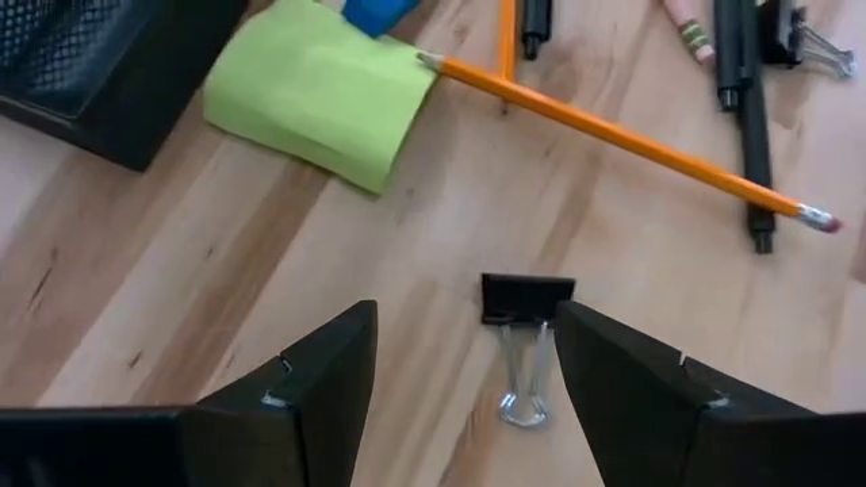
In order to align with the small black binder clip at [525, 300], should the arm translate left or right?
right

How far to go forward till I'm level with the small black binder clip at [525, 300]? Report lengths in m. Roughly is fine. Just the number.
0.05

